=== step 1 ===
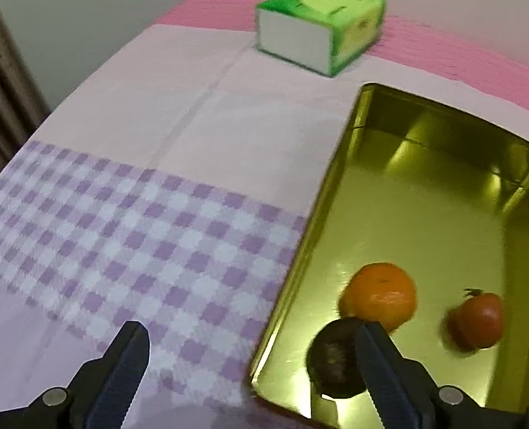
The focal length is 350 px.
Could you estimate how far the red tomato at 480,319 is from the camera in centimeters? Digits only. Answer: 16.5
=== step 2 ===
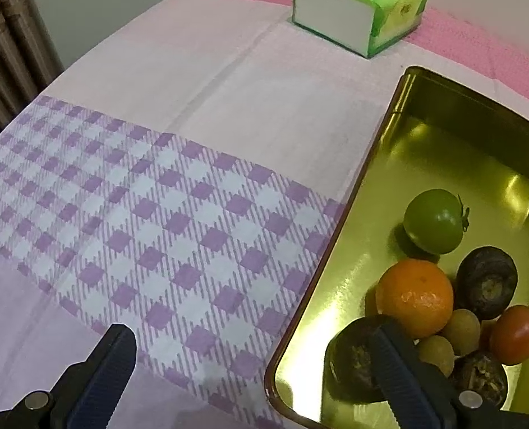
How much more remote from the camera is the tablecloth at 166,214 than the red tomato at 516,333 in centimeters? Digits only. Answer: 6.4
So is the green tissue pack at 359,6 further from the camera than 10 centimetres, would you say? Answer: Yes.
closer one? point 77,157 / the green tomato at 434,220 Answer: green tomato at 434,220
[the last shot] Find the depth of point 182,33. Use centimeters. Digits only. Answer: 32.2
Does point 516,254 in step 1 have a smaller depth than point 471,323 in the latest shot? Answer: No.
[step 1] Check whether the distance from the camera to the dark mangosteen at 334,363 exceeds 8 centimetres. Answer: Yes.
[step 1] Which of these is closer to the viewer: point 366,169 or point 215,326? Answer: point 215,326
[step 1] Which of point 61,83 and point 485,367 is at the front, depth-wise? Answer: point 485,367
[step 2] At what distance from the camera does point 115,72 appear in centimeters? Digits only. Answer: 28.6
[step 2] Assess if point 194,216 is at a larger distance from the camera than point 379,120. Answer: No.
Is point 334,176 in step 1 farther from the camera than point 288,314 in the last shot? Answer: Yes.
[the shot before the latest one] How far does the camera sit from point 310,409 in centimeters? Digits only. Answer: 16.7
